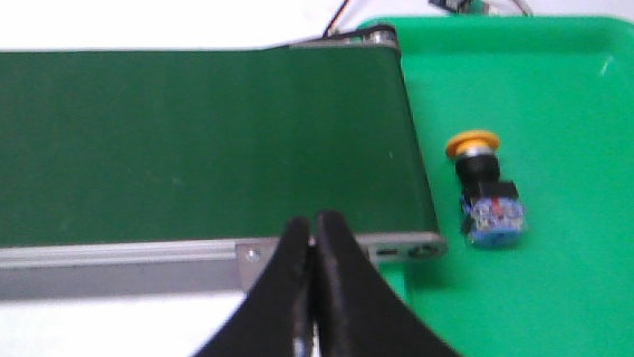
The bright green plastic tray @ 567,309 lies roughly 272 mm from the fingertips.
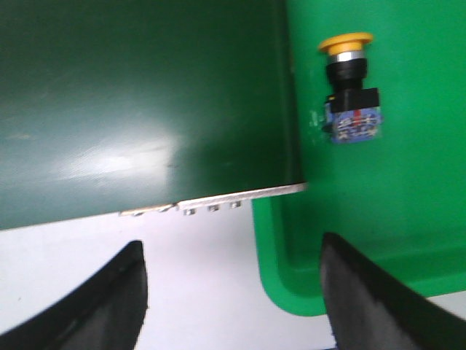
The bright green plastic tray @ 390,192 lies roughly 208 mm from the fingertips.
